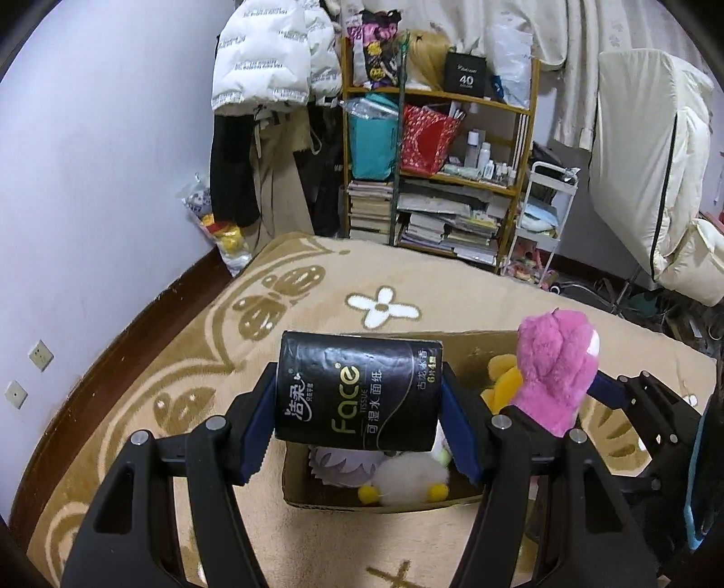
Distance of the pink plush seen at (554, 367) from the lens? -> approximately 0.117 metres
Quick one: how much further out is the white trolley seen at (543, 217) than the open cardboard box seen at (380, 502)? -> approximately 0.715 metres
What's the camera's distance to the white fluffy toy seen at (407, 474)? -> approximately 0.180 metres
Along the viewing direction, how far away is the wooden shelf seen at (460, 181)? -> approximately 0.925 metres
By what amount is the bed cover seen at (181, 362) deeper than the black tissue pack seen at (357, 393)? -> approximately 0.251 metres
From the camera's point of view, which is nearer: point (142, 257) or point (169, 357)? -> point (169, 357)
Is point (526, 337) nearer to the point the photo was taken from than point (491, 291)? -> yes
